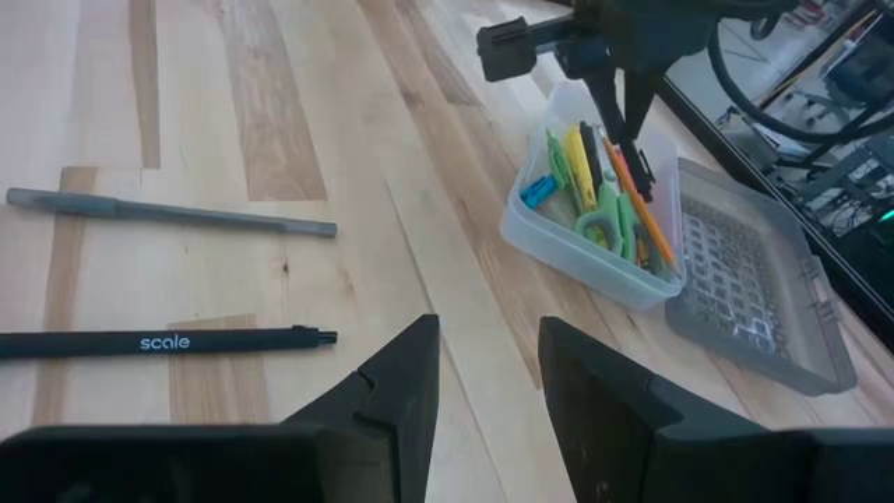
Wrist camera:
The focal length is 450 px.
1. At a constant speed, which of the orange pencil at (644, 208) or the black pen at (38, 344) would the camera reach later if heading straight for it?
the orange pencil
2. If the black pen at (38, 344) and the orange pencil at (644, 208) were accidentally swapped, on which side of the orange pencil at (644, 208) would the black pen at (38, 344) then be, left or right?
right
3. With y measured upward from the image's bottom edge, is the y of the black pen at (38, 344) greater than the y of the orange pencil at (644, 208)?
no
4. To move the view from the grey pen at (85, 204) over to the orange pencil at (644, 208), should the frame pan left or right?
right
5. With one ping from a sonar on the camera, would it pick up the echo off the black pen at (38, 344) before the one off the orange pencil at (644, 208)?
yes
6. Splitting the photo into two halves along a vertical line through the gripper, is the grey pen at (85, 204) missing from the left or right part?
right
